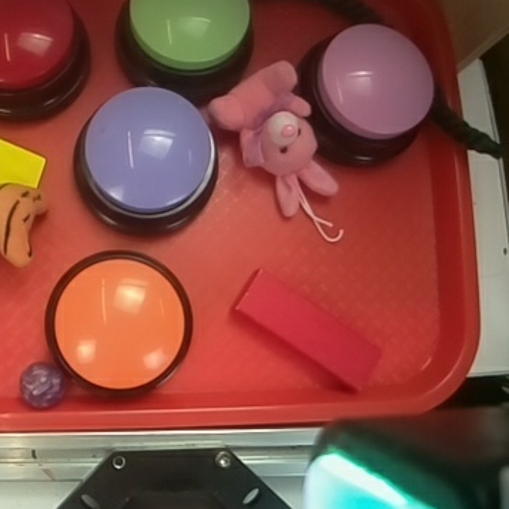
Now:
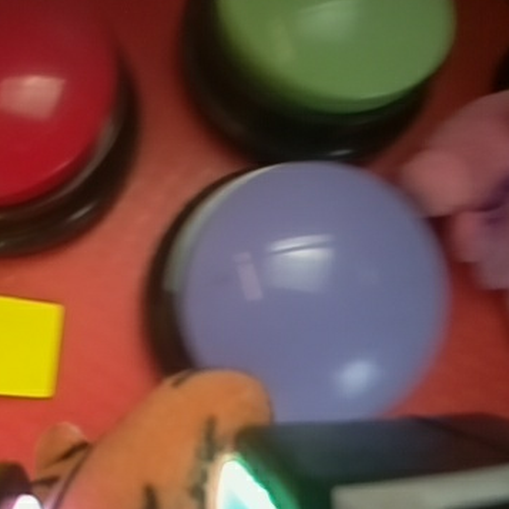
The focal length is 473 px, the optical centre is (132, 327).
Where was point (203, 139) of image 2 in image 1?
[123, 79]
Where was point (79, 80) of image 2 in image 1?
[56, 37]
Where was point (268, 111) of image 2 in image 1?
[148, 65]
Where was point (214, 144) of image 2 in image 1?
[128, 82]
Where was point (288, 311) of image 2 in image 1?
[131, 151]
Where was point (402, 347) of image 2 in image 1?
[183, 176]
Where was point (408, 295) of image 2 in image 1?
[189, 153]
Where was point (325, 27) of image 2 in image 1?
[178, 26]
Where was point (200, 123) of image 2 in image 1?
[122, 70]
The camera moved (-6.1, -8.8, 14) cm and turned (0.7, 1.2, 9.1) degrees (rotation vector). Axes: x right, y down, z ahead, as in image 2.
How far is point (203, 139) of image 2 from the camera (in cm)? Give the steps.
Match in image 1: (123, 79)
Lens distortion: too large to triangulate
Estimated depth ~ 15.8 cm
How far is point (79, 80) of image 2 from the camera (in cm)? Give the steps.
Match in image 1: (56, 37)
Lens distortion: too large to triangulate
Estimated depth ~ 12.6 cm
